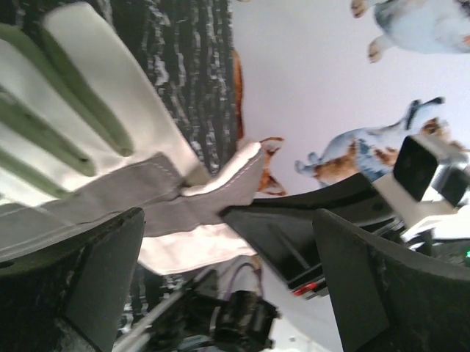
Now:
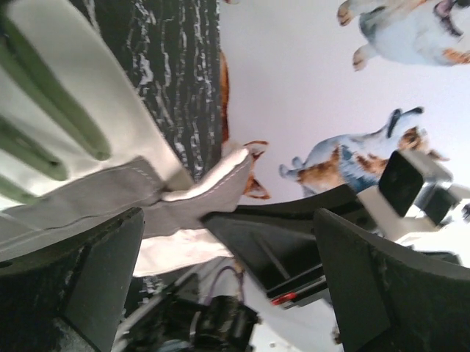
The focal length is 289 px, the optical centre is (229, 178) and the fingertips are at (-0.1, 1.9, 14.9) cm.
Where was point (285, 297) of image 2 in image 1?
[306, 287]
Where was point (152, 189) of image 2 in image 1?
[172, 185]
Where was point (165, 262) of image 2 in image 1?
[188, 259]
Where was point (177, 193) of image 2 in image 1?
[195, 188]
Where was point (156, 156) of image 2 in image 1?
[174, 152]
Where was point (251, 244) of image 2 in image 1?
[269, 236]
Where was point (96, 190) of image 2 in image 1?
[121, 186]
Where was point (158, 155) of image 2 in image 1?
[176, 151]
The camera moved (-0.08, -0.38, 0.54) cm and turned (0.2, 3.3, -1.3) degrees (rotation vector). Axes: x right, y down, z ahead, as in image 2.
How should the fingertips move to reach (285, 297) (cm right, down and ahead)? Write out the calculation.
In image 1: (306, 287)
Lens distortion: small
With the camera's turn undone = (306, 287) rotated by (-0.2, -3.3, 1.3) degrees = (286, 288)
Disparity in y = 288 − 297 = -9 px, too small to triangulate
Depth by eye ≈ 21.9 cm
Right of the camera = (x − centre x) × depth ÷ focal length = (285 − 229) × 21.9 ÷ 289 = 4.2 cm
Down from the camera = (y − centre y) × depth ÷ focal length = (297 − 178) × 21.9 ÷ 289 = 9.0 cm
From the fingertips = (right, down, depth) − fingertips = (4.2, 9.0, 21.9) − (-0.1, 1.9, 14.9) = (4.3, 7.1, 7.0) cm
Between the fingers? no
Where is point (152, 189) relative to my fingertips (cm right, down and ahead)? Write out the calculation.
In image 1: (172, 185)
Lens distortion: small
With the camera's turn undone = (172, 185) rotated by (-0.2, -3.3, 1.3) degrees = (154, 185)
Disparity in y = 185 − 189 = -4 px, too small to triangulate
Depth by eye ≈ 18.5 cm
Right of the camera = (x − centre x) × depth ÷ focal length = (152 − 229) × 18.5 ÷ 289 = -4.9 cm
Down from the camera = (y − centre y) × depth ÷ focal length = (189 − 178) × 18.5 ÷ 289 = 0.7 cm
From the fingertips = (right, down, depth) − fingertips = (-4.9, 0.7, 18.5) − (-0.1, 1.9, 14.9) = (-4.8, -1.2, 3.6) cm
Between the fingers? no
